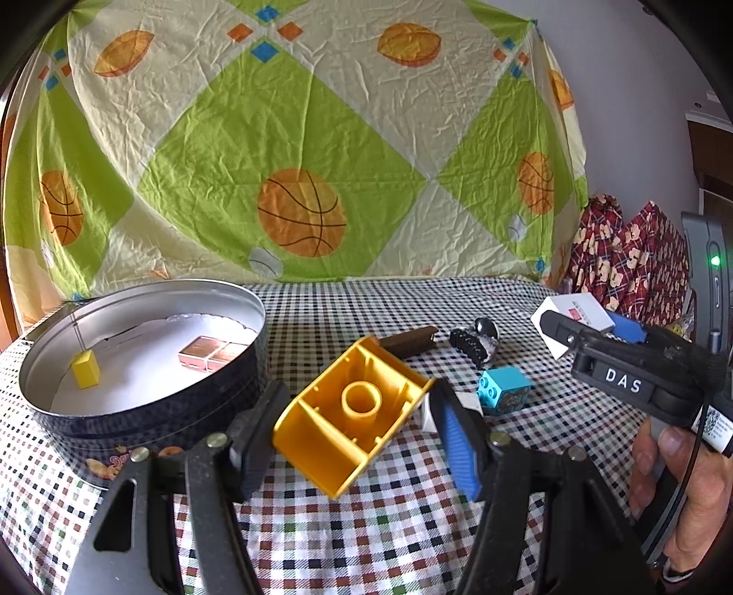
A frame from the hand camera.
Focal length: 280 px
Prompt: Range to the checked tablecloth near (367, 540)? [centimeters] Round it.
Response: About 12 cm

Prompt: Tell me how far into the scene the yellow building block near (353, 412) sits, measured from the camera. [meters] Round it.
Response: About 0.09 m

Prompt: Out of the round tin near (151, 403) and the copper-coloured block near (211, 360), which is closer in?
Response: The round tin

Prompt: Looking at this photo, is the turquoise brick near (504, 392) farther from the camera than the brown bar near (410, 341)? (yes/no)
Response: No

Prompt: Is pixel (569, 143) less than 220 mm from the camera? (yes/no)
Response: No

